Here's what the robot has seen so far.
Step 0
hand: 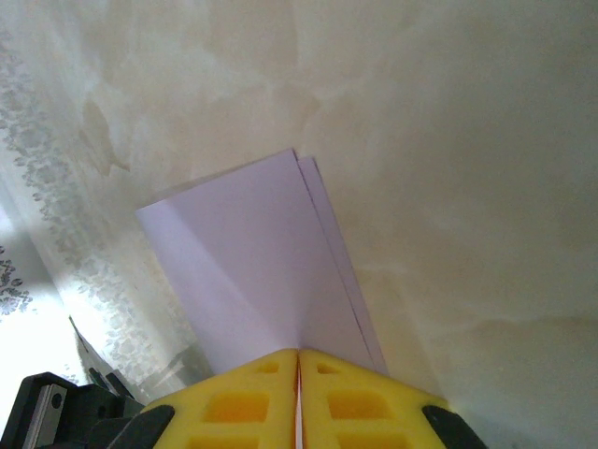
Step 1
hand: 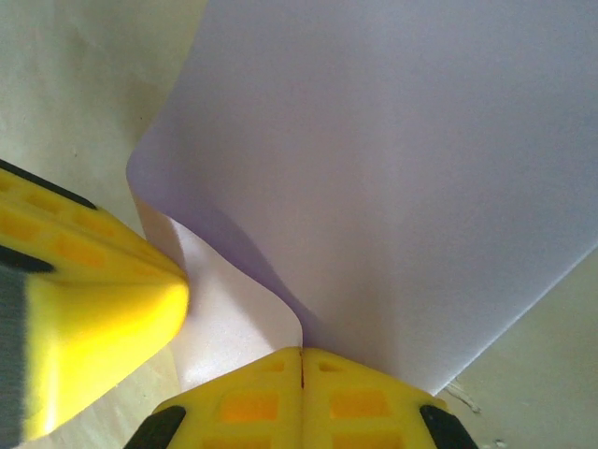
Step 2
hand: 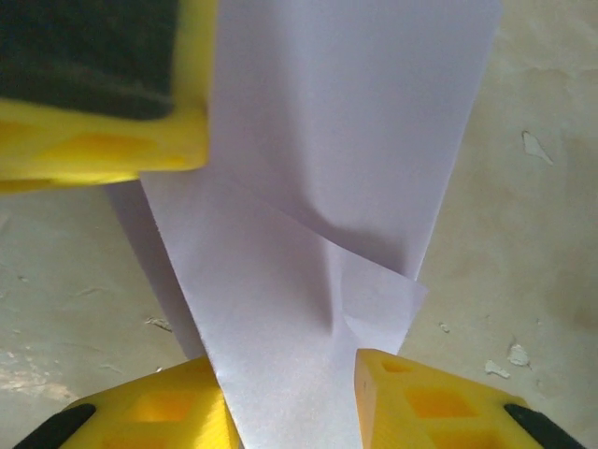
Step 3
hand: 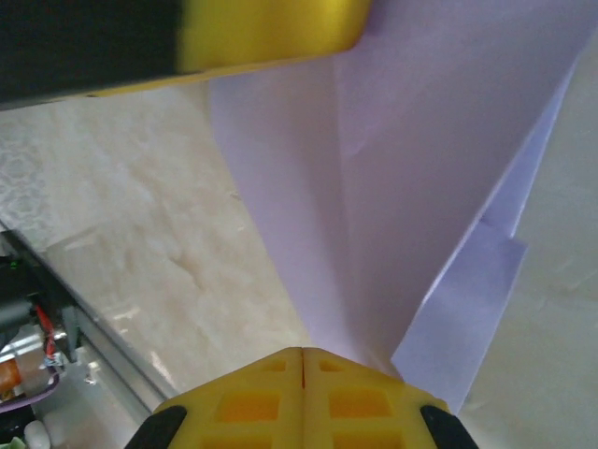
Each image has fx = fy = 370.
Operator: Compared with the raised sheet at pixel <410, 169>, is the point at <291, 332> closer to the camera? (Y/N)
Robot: N
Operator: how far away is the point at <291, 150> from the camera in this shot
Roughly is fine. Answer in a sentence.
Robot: The point at <291, 150> sits about 0.11 meters away.
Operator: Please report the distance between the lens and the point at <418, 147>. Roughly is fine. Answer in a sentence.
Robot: That's 0.08 meters.
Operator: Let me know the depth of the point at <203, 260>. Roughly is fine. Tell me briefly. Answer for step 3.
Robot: Roughly 0.15 meters from the viewpoint.
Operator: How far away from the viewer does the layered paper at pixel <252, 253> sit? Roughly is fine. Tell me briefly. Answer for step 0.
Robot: Looks like 0.09 meters.
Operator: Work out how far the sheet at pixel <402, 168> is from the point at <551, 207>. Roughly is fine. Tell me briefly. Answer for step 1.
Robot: About 0.03 meters, straight-line.
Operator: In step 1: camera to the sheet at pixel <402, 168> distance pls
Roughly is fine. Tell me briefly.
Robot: About 0.07 meters.
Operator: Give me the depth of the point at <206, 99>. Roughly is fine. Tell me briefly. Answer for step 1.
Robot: Depth: 0.10 meters.
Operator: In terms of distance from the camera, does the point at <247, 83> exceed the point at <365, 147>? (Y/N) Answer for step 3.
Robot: Y
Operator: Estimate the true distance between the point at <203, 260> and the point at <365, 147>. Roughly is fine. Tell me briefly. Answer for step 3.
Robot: Roughly 0.09 meters in a straight line.
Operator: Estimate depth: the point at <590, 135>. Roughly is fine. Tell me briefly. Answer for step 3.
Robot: About 0.06 meters.
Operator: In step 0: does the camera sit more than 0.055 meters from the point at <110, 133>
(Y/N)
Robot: Y
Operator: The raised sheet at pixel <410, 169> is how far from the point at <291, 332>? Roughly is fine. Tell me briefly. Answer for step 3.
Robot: Roughly 0.07 meters in a straight line.
